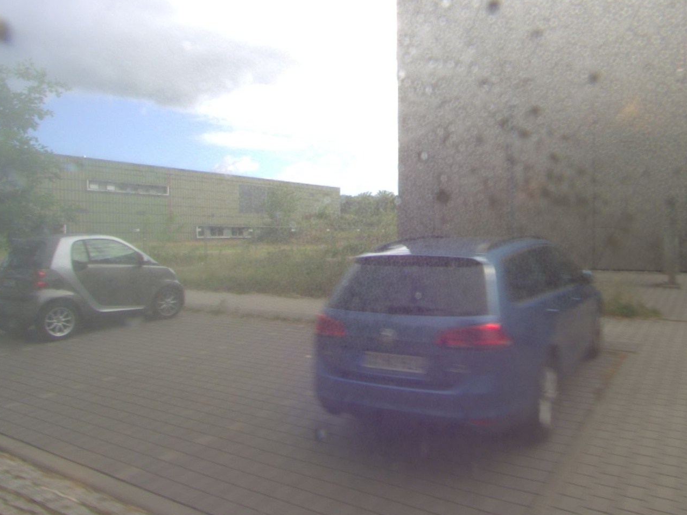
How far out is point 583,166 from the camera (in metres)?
15.4

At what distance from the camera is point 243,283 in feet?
44.8

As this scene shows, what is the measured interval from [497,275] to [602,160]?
13.7m

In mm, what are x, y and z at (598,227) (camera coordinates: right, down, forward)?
(7727, -872, 15234)

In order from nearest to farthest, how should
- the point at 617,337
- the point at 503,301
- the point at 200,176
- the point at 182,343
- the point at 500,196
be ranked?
the point at 503,301 < the point at 617,337 < the point at 182,343 < the point at 500,196 < the point at 200,176

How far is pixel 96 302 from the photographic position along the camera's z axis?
29.5 feet

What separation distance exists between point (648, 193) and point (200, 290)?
1264cm

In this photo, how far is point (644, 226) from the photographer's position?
14.5 m

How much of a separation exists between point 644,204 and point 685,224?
3.91 ft

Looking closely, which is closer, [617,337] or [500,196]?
[617,337]

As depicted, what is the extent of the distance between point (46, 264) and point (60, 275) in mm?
254

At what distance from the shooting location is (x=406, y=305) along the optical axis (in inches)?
138

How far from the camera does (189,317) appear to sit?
32.5ft

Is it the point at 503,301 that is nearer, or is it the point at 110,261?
the point at 503,301

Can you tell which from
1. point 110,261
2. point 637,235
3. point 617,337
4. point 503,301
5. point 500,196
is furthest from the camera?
point 500,196

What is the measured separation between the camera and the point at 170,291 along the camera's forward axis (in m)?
10.0

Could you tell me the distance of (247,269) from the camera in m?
16.3

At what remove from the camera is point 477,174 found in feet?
57.4

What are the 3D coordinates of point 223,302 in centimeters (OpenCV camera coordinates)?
(-232, 85, 1072)

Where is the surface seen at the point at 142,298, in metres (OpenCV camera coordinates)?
(-3.44, 0.68, 9.62)

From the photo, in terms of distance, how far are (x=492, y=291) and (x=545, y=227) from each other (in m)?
14.0

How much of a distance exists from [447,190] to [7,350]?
540 inches

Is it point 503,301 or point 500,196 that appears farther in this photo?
point 500,196
